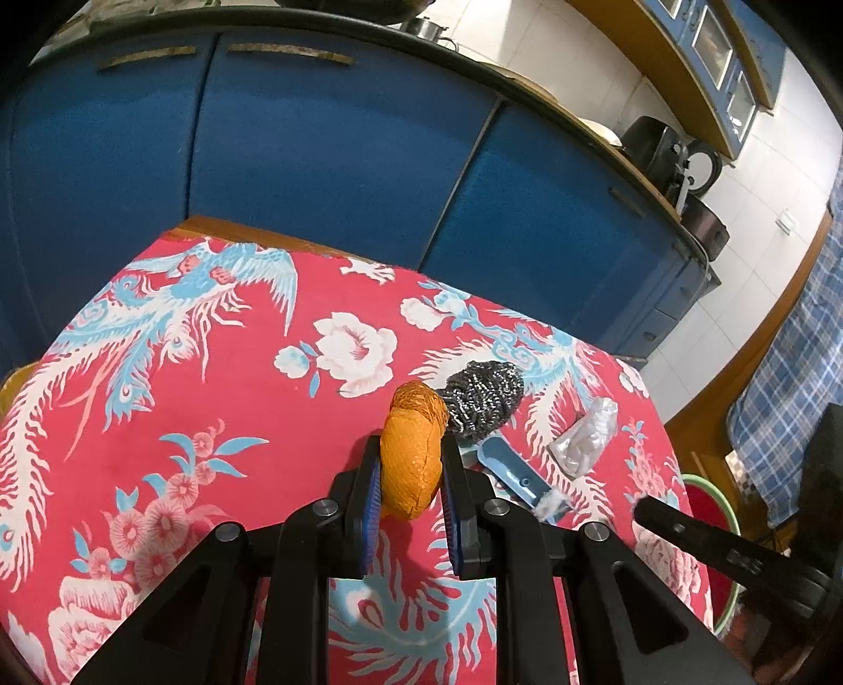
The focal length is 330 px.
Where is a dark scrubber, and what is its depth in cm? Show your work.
Position in the image: (481, 395)
Endpoints: (463, 370), (503, 424)
Size in the image = sqrt((503 - 463)^2 + (424 - 370)^2) = 67 px
Actual size ≈ 3.8 cm
Distance = focal length * actual size / size in the image = 330 * 3.8 / 67 = 18.7 cm
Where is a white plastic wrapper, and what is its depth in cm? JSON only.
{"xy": [580, 446], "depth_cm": 19.1}
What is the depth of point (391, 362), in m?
0.22
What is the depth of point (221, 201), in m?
0.34
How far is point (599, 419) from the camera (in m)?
0.21
